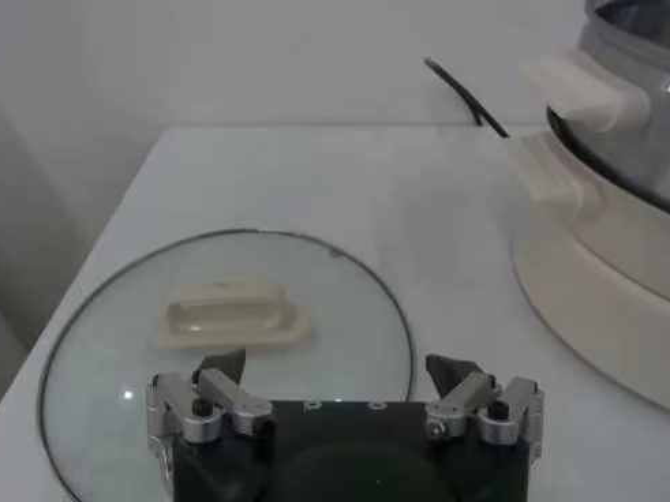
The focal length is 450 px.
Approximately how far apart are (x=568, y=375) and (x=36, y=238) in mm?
794

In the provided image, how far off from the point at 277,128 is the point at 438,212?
267 mm

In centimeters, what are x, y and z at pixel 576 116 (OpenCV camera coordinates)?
(13.8, -7.7, 26.3)

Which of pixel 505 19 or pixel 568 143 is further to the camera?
pixel 505 19

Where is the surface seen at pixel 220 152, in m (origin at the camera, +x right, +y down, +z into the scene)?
(-0.150, -0.129, 0.580)

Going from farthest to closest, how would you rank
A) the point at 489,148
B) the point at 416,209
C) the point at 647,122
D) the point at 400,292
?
the point at 489,148 > the point at 416,209 > the point at 400,292 > the point at 647,122

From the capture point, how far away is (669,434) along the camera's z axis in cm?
31.7

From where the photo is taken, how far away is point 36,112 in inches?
23.55

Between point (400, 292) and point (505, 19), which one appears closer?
point (400, 292)

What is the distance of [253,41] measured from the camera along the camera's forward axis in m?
0.562

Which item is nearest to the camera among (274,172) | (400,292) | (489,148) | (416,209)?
(400,292)

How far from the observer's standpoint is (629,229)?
28.7cm

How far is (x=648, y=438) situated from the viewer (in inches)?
12.42

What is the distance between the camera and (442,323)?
0.386m

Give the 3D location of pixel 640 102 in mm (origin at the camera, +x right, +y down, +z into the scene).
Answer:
(170, -82, 256)

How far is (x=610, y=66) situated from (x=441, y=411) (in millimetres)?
241

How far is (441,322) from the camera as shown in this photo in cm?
38.5

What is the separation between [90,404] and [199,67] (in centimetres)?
44.0

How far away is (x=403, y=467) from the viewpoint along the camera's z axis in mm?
132

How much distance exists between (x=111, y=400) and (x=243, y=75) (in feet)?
1.438

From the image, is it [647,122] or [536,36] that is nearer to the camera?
[647,122]

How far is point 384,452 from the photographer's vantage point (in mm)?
139

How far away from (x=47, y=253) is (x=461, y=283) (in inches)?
27.83
